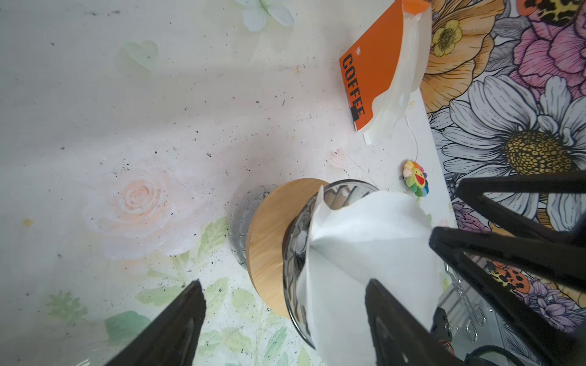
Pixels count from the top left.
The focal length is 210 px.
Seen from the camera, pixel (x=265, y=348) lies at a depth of 11 in.
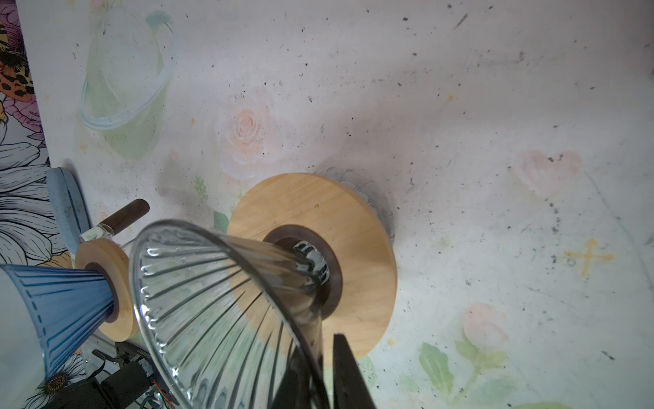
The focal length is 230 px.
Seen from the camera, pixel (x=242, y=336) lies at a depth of 6 in.
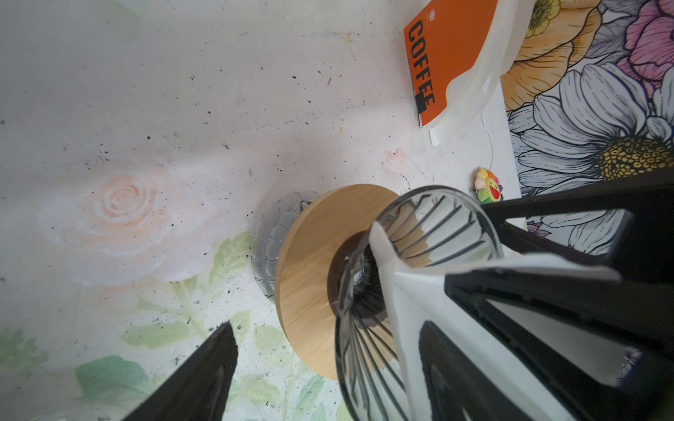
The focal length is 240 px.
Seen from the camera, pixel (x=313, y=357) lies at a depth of 5 in.
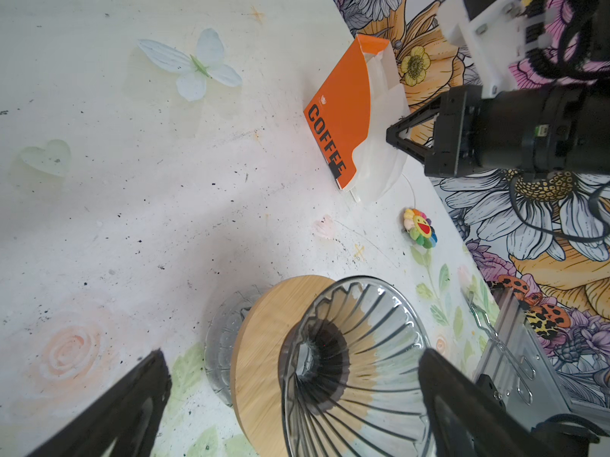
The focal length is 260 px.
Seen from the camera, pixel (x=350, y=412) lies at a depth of 7 in.
